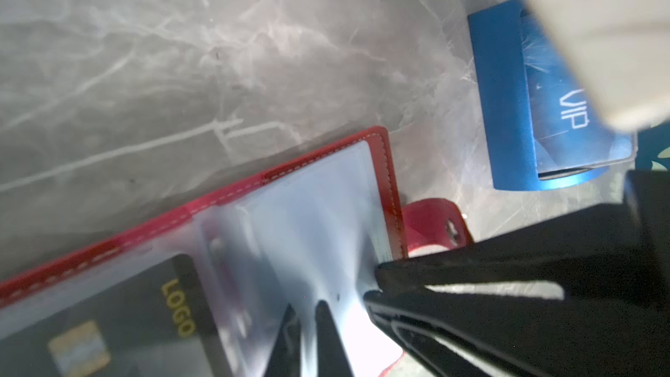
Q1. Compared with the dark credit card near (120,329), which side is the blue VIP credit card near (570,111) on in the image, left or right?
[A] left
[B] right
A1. [B] right

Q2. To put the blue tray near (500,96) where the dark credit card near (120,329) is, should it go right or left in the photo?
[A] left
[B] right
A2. [A] left

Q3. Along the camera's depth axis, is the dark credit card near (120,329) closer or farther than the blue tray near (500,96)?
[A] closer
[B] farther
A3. [A] closer

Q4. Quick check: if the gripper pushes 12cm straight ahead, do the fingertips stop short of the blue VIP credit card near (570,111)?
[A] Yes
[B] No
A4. [B] No

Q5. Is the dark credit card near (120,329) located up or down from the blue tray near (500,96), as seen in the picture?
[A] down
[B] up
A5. [A] down

